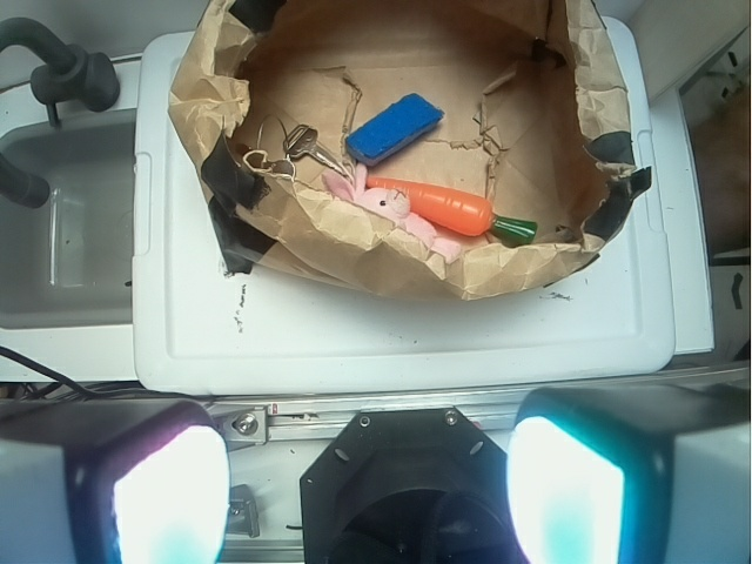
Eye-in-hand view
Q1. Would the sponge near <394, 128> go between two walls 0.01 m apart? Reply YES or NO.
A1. NO

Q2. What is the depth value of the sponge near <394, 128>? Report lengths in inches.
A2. approx. 11.1 in

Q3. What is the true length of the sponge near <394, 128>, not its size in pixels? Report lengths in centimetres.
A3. approx. 7.2 cm

